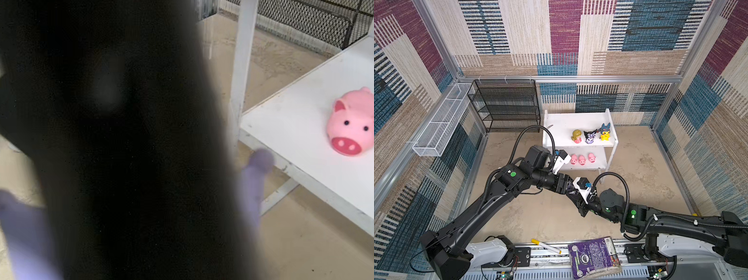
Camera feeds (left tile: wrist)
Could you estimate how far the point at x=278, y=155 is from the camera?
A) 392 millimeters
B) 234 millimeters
B)
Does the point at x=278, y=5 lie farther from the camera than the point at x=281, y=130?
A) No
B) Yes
B)
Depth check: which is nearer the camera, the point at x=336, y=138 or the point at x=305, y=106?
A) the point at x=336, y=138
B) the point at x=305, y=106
A)
